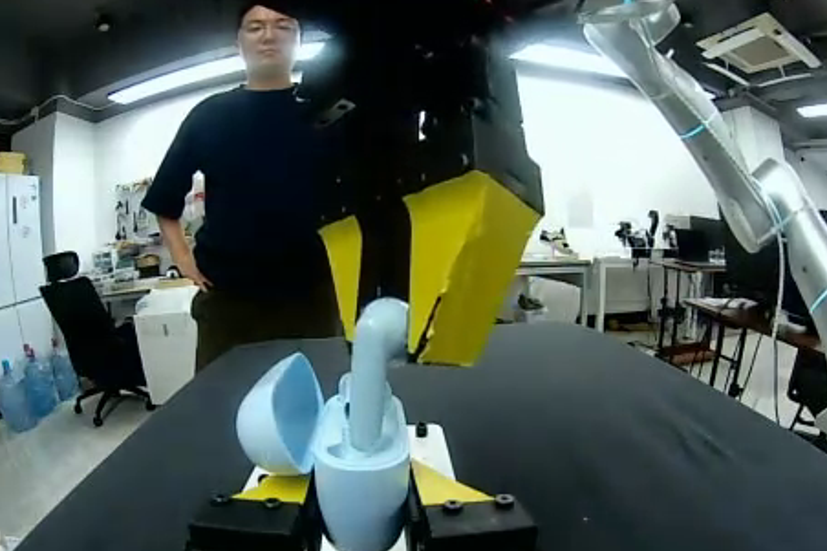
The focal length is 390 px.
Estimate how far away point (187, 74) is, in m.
2.405
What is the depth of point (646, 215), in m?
2.695
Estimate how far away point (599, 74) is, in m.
2.603
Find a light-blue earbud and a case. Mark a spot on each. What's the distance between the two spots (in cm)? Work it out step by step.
Light-blue earbud: pixel (379, 348), depth ≈ 8.0 cm
Case: pixel (361, 489), depth ≈ 8.1 cm
Offset across the image ≈ 3.3 cm
Depth offset = 8.1 - 8.0 = 0.1 cm
Straight-line distance = √(offset across the image² + depth offset²) = √(3.3² + 0.1²) = 3.3 cm
